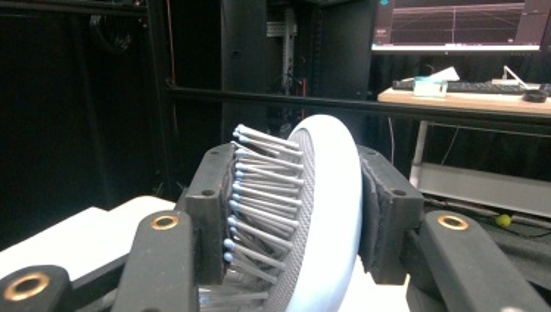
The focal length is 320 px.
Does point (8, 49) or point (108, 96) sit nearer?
point (8, 49)

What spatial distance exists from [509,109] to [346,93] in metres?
0.747

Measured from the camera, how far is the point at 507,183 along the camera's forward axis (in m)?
1.403

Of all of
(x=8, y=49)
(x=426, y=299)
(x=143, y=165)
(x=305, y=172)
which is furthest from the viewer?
(x=143, y=165)

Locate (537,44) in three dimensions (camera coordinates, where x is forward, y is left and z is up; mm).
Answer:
(1195, -946, 402)

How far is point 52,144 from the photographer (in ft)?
3.635

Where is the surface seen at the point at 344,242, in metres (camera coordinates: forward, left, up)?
(0.081, -0.017, -0.022)

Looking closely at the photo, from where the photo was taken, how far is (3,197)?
1000 mm

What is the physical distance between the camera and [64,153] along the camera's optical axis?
1150 millimetres

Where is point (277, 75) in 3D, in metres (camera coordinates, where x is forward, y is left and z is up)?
(1.952, -0.011, 0.485)

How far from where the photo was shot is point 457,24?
125.6 cm

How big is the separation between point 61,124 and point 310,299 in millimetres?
1314

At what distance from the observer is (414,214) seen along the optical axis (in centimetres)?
7.7

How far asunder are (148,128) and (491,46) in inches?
56.83

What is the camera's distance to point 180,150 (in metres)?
1.465

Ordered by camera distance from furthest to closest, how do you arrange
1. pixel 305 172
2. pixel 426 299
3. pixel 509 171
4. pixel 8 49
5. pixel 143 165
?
pixel 509 171, pixel 143 165, pixel 8 49, pixel 305 172, pixel 426 299

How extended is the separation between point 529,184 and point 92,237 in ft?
5.321

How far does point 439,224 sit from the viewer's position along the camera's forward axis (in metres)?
0.071

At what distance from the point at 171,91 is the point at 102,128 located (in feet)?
1.028

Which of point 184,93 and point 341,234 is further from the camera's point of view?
point 184,93

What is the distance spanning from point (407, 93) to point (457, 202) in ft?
3.199

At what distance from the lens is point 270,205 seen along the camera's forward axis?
0.308 ft

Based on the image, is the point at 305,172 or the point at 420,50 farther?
the point at 420,50
